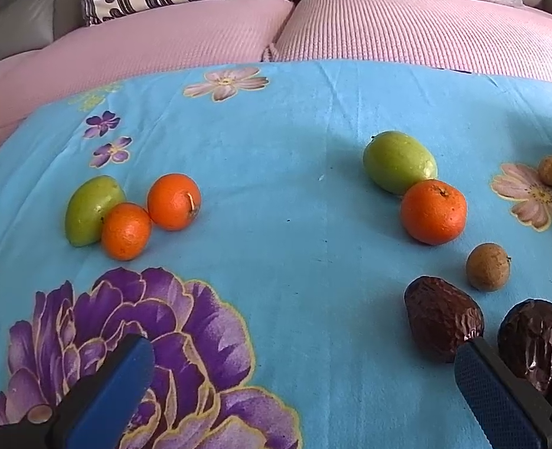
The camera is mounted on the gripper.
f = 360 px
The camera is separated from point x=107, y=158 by 11.4 in.
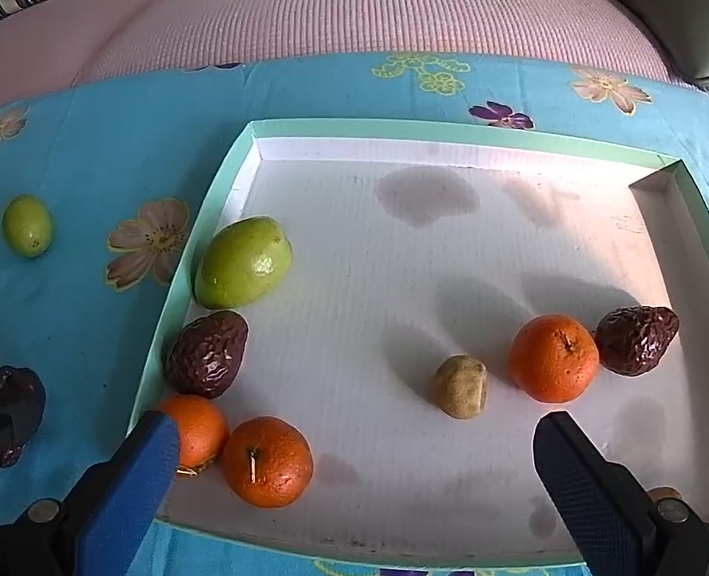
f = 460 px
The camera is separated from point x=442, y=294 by 8.9 in.
